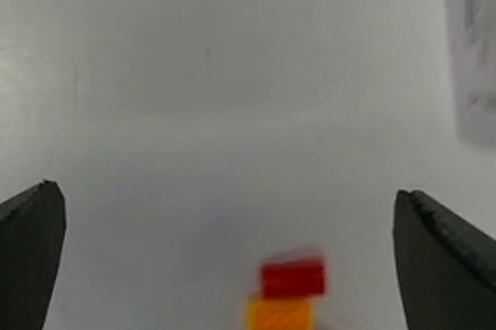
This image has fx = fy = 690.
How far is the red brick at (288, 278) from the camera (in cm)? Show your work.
True size ≈ 3.3 cm
Endpoints: (260, 282), (325, 275)
Size in the image = √((325 - 260)² + (282 - 275)²) = 65 px
Distance from the camera = focal length × true size / size in the image = 690 × 3.3 / 65 = 35.0 cm
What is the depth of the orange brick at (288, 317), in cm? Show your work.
True size ≈ 3.5 cm
Endpoints: (246, 317), (314, 317)
Size in the image = 314 - 246 = 68 px
Distance from the camera = focal length × true size / size in the image = 690 × 3.5 / 68 = 35.5 cm
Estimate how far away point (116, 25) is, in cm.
32.7
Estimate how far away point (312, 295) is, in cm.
34.7
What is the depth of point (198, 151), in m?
0.34
